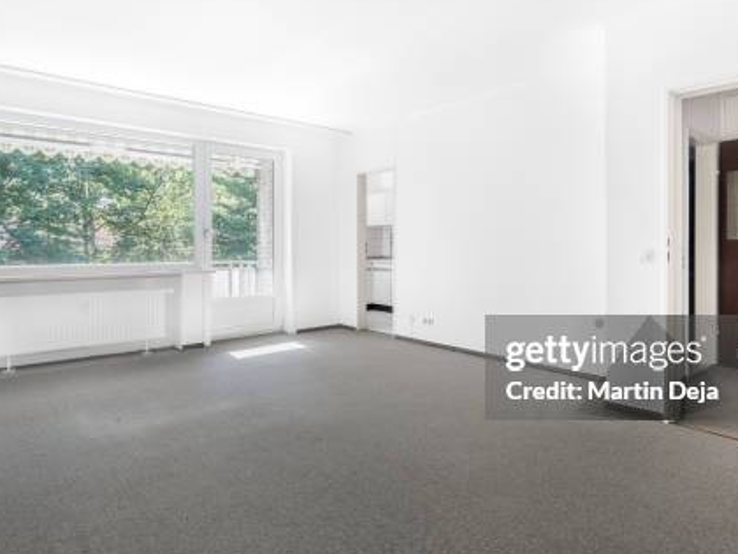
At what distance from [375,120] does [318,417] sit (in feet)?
13.5

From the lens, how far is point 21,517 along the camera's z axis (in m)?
2.33

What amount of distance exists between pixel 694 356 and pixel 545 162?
2.45 m

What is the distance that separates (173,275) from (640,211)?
4.74 metres

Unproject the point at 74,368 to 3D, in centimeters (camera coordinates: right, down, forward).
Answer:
(-288, 88, 502)

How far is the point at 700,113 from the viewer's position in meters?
4.63

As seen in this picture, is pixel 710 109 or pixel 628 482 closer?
pixel 628 482

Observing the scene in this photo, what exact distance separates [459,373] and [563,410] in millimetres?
1177

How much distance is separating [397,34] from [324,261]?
3879mm

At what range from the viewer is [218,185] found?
616 cm

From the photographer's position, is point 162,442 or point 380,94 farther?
point 380,94

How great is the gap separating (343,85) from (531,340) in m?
3.18

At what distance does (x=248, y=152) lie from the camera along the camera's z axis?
20.8ft

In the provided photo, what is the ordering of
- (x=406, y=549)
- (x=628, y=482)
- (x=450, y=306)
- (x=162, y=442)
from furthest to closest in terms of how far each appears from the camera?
(x=450, y=306) > (x=162, y=442) > (x=628, y=482) > (x=406, y=549)

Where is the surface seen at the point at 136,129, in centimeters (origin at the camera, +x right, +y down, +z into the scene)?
(-254, -163, 542)

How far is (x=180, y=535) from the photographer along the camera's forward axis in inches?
85.9

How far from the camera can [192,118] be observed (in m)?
5.78

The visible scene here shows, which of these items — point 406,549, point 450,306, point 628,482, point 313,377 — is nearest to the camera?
point 406,549

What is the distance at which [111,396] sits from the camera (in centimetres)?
410

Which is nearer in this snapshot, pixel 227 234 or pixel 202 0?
pixel 202 0

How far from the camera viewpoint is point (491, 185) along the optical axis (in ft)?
16.7

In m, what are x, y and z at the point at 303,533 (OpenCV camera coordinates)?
(-0.27, 1.08, 2.17)

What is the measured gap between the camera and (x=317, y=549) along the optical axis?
2.06 meters
